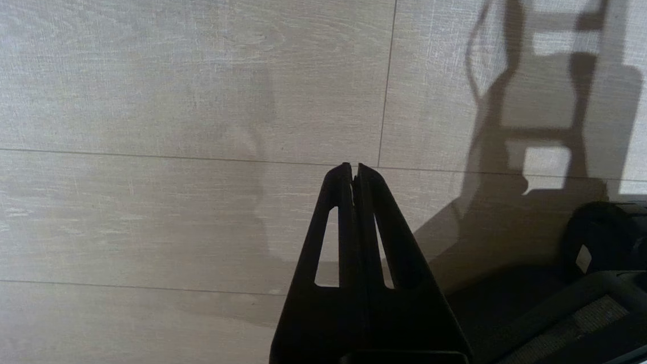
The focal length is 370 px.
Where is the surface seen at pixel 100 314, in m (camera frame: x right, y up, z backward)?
(-0.335, -0.198, -0.544)

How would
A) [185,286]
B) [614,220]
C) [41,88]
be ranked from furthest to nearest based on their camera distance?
[185,286]
[41,88]
[614,220]

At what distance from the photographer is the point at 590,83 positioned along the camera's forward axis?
0.410 meters

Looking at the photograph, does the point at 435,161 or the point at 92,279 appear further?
the point at 92,279

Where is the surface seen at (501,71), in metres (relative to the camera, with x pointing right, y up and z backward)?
(0.194, 0.121, -0.407)

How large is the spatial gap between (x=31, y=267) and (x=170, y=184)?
260 mm

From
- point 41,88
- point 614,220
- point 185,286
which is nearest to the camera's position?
point 614,220

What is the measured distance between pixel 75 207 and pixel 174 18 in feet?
0.914

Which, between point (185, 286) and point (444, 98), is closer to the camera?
point (444, 98)

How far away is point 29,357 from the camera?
58.1 cm

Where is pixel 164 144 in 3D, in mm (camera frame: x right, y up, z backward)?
(-190, 45, -444)

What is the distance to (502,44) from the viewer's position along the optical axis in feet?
1.304

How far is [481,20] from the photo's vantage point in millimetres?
389

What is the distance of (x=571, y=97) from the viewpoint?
416mm

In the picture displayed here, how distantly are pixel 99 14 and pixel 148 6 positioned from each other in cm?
5.5

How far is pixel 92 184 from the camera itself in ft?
1.529

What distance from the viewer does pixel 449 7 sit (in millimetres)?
385

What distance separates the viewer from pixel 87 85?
42.1 centimetres

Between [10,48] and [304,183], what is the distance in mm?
358

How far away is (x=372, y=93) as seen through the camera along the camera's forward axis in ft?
1.372

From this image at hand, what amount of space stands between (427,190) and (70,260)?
1.629 feet

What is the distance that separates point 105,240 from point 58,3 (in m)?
0.289

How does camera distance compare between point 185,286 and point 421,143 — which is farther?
point 185,286
